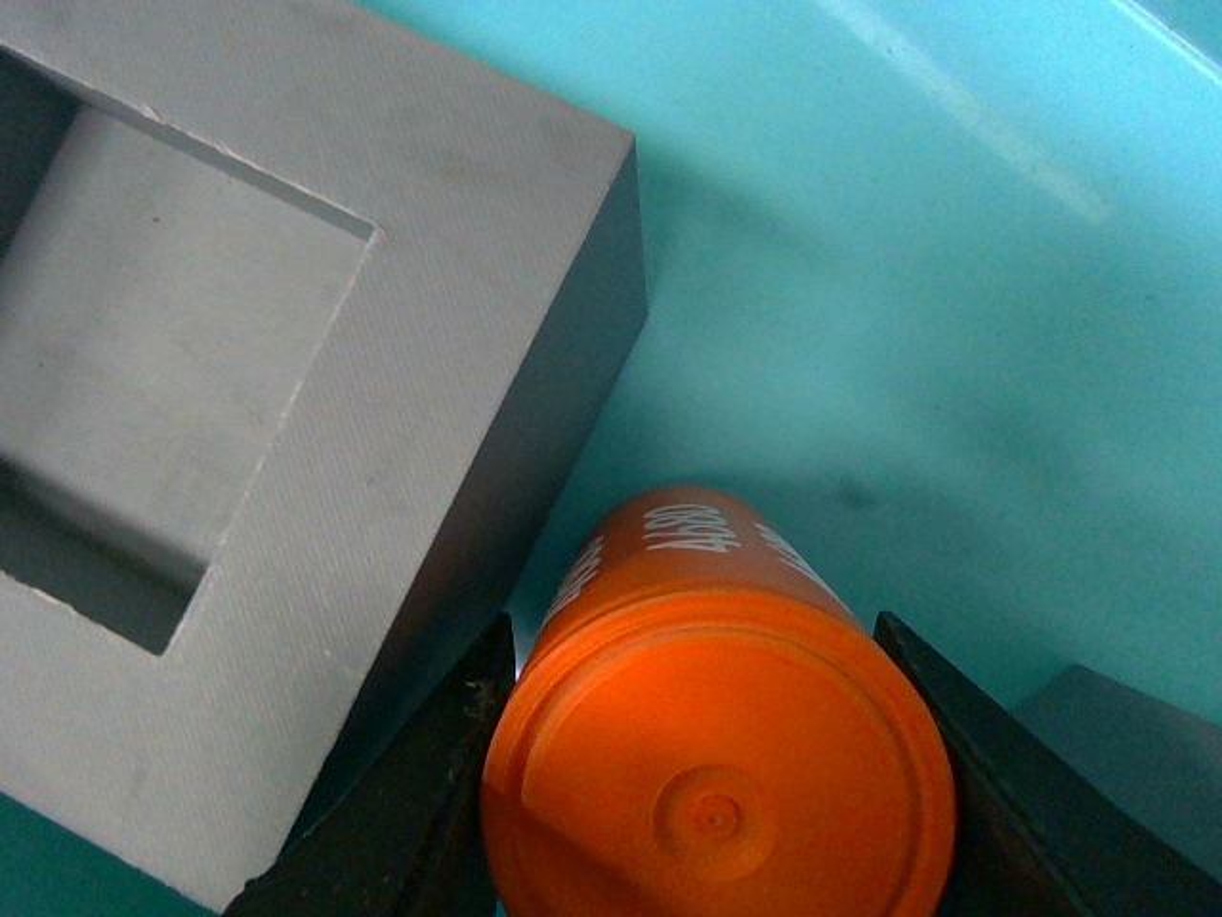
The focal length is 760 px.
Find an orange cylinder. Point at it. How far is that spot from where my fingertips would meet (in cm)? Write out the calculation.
Where the fingertips would meet: pixel (671, 638), depth ≈ 10.0 cm
Orange cylinder: pixel (711, 749), depth ≈ 7.0 cm
Forward = object depth - fingertip depth = 7.0 - 10.0 = -3.0 cm
Right of the fingertips ≈ 0.1 cm
Down from the fingertips ≈ 0.3 cm
Straight-line distance = √(forward² + right² + down²) = √((-3.0)² + 0.1² + 0.3²) = 3.0 cm
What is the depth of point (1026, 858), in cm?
6.5
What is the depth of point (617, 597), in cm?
7.3
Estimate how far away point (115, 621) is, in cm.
8.0
